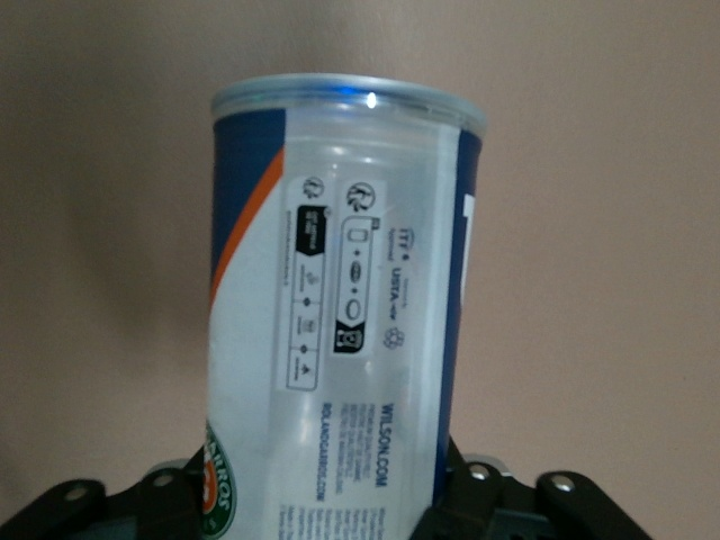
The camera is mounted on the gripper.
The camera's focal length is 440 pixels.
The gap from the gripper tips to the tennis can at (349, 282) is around 9.0 cm.
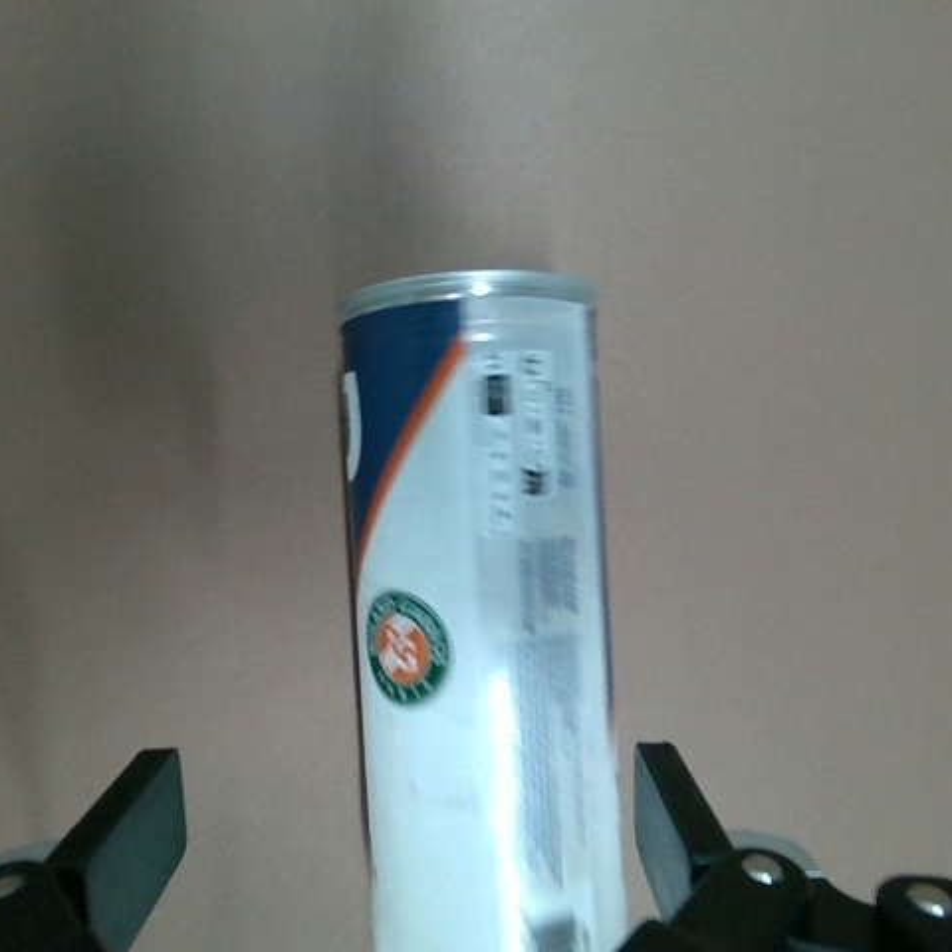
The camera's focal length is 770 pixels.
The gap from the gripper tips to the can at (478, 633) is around 3.2 cm.
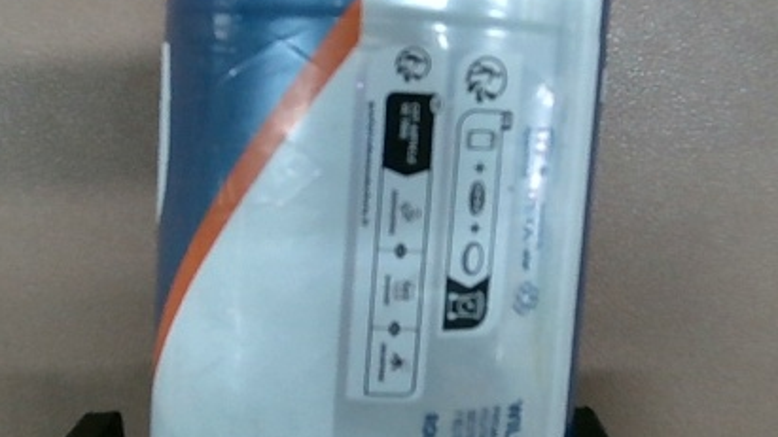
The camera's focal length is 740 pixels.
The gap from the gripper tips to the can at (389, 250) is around 7.9 cm.
